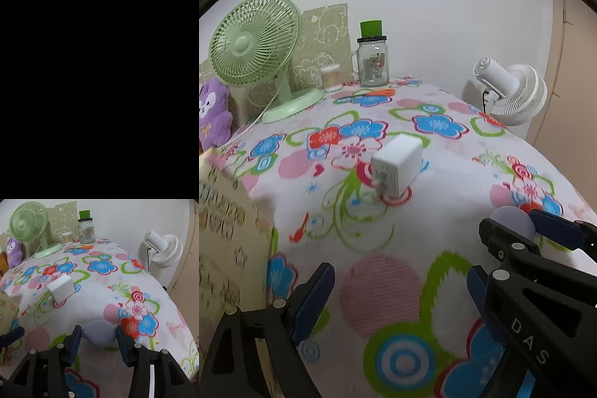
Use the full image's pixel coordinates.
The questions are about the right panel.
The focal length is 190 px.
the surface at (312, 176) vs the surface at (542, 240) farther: The surface at (312, 176)
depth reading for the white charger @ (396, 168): 5.6 inches
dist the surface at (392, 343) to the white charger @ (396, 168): 4.8 inches
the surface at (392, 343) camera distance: 3.6 inches
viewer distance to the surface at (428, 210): 6.2 inches
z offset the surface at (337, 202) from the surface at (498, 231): 2.5 inches
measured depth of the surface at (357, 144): 9.1 inches
